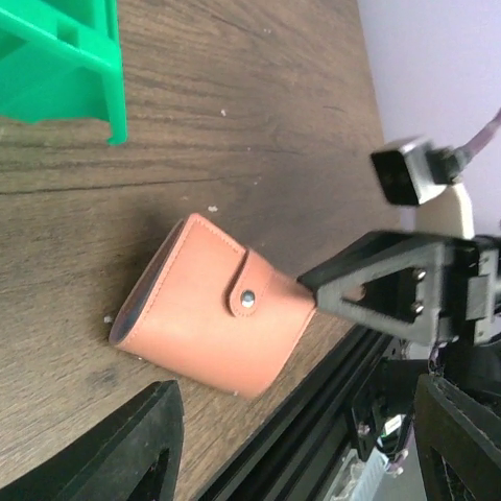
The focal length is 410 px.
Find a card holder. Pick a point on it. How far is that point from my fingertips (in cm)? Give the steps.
Where the fingertips would meet: at (299, 403), depth ≈ 9.5 cm
Card holder: at (210, 313), depth ≈ 21.8 cm
Ahead = object depth − fingertip depth = 21.8 − 9.5 = 12.3 cm
Right of the fingertips ≈ -4.6 cm
Down from the fingertips ≈ -0.3 cm
Total distance = √(ahead² + right² + down²) = √(12.3² + (-4.6)² + (-0.3)²) = 13.1 cm
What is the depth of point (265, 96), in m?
0.361
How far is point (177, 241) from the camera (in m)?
0.205
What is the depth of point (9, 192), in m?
0.167
